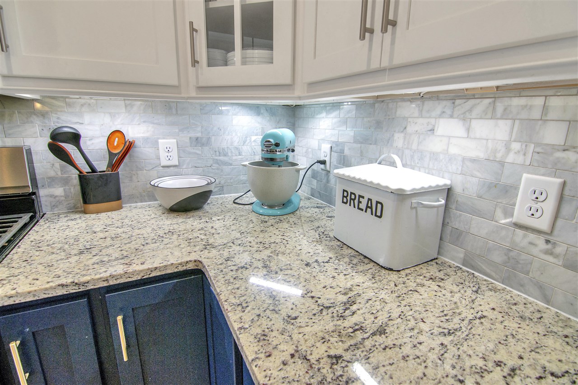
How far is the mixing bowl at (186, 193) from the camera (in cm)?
114.4
